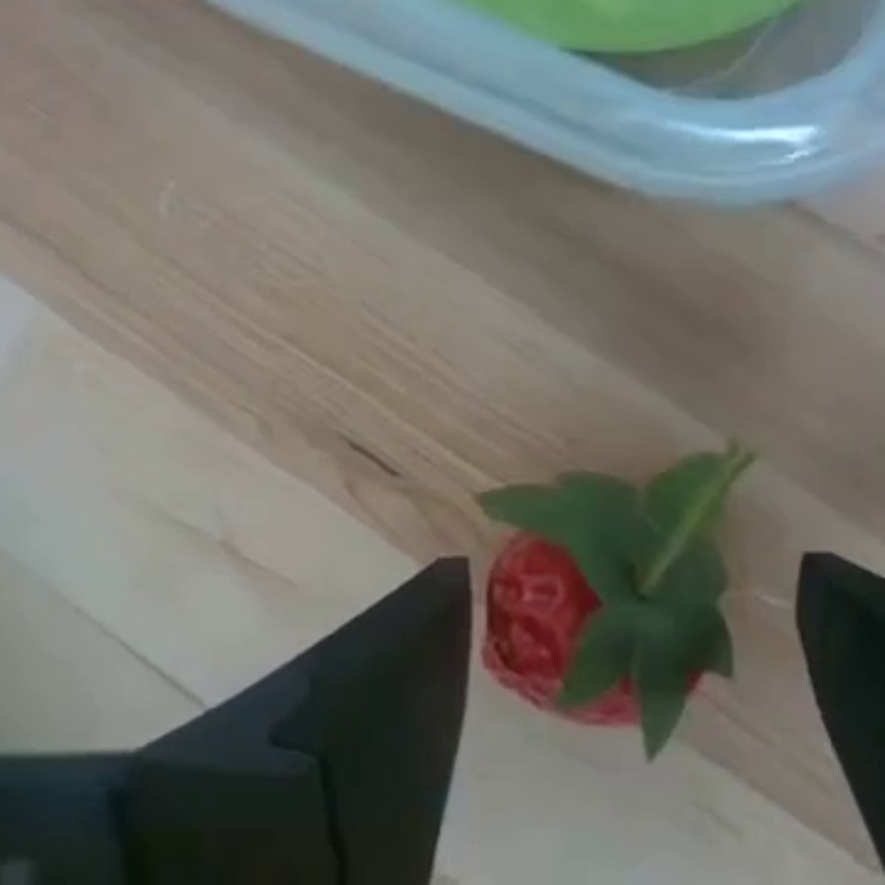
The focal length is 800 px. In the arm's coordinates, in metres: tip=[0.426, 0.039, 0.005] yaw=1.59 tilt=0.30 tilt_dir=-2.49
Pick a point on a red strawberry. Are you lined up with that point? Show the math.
Red strawberry: at (571, 623)
Going straight down, the gripper lands at: (638, 581)
Error right in the picture ~ -0.009 m
Error up in the picture ~ -0.005 m
Picture right, in the arm's axes = (cos(yaw), sin(yaw)) = (cos(1.59), sin(1.59)) = (-0.019, 1.000)
Picture up, in the arm's axes = (-sin(yaw), cos(yaw)) = (-1.000, -0.019)
Move = error right * picture right + error up * picture up = -0.009 * (-0.019, 1.000) + (-0.005) * (-1.000, -0.019) = (0.005, -0.009) m
Goal = tip + move = (0.426, 0.039) + (0.005, -0.009) = (0.431, 0.030) m
Length of the move = sqrt(0.005**2 + (-0.009)**2) = 0.010 m
Lined up (within 0.02 m)? 0.010 < 0.02, so yes
